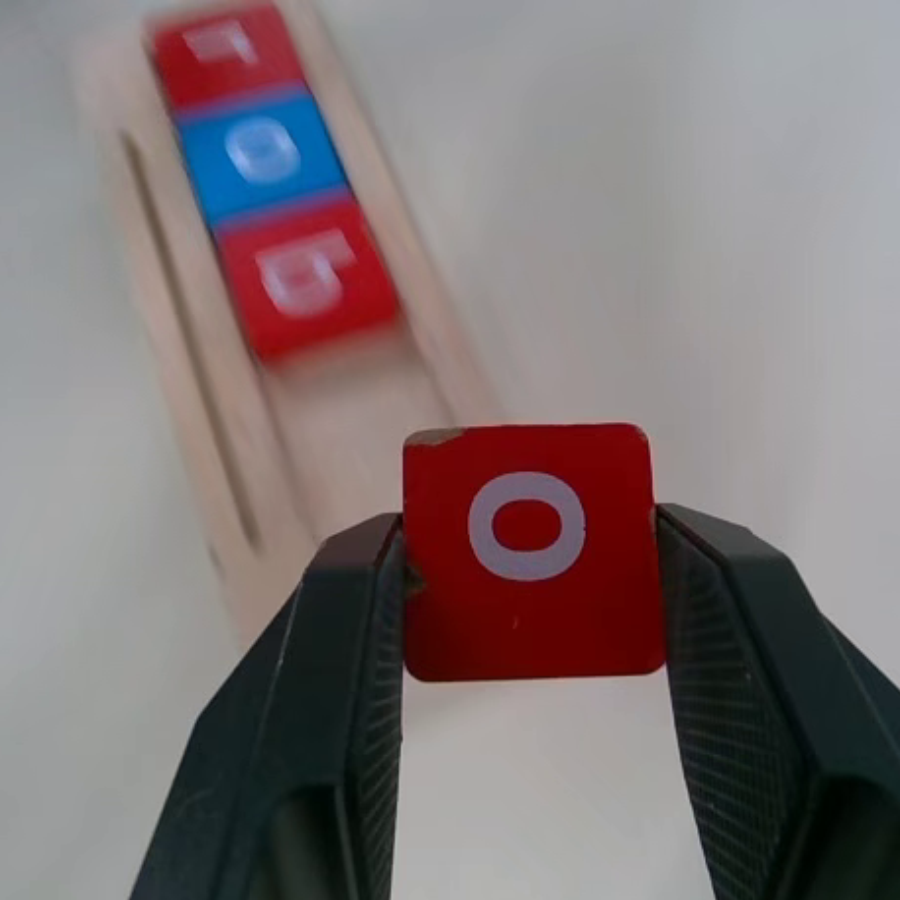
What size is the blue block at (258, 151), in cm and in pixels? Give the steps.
Physical size: about 3.1 cm
Opposite edges: (189, 173), (326, 131)
Size in the image = sqrt((326 - 189)^2 + (173 - 131)^2) = 143 px
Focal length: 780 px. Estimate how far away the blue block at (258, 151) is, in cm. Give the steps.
Depth = focal length * physical size / size in the image = 780 * 3.1 / 143 = 16.9 cm
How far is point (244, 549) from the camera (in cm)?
14.6
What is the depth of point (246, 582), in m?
0.144
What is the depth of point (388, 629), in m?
0.078
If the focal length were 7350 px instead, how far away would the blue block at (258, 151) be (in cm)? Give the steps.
Depth = focal length * physical size / size in the image = 7350 * 3.1 / 143 = 159.3 cm
